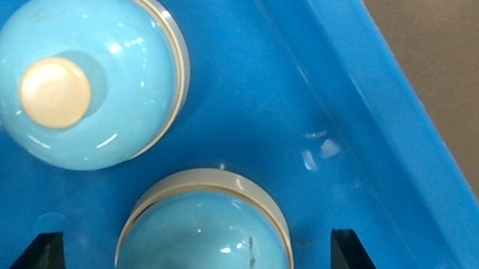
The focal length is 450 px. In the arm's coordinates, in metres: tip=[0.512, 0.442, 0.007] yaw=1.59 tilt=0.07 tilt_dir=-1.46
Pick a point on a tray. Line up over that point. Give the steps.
Tray: at (342, 2)
Spot straight below the gripper: (197, 239)
Gap right in the picture ≈ 0.046 m
Gap up in the picture ≈ 0.084 m
Picture right, in the arm's axes = (cos(yaw), sin(yaw)) = (cos(1.59), sin(1.59)) = (-0.019, 1.000)
Picture up, in the arm's axes = (-sin(yaw), cos(yaw)) = (-1.000, -0.019)
Move = gap right × picture right + gap up × picture up = 0.046 × (-0.019, 1.000) + 0.084 × (-1.000, -0.019) = (-0.085, 0.044) m
Goal = tip + move = (0.512, 0.442) + (-0.085, 0.044) = (0.427, 0.486) m
Length of the move = √((-0.085)² + 0.044²) = 0.096 m
Already lined up (within 0.02 m)? 0.096 ≥ 0.02, so no
